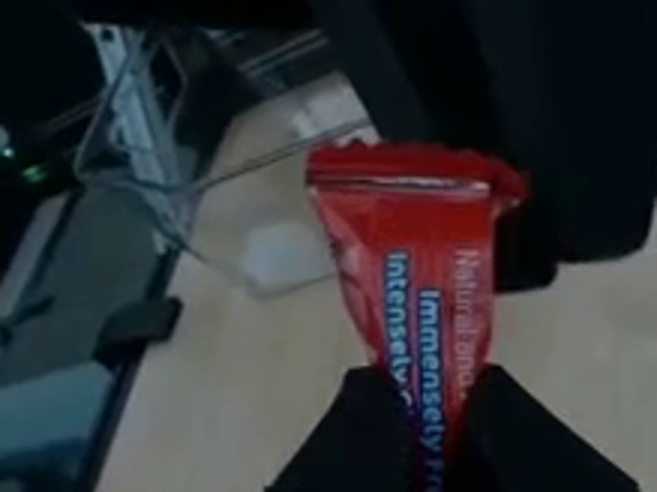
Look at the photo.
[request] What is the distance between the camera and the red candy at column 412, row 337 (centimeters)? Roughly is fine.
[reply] 10 centimeters
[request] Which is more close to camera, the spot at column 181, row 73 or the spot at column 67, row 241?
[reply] the spot at column 181, row 73
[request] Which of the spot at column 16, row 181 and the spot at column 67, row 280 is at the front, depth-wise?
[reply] the spot at column 16, row 181
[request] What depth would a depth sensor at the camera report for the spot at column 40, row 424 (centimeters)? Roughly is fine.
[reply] 90 centimeters
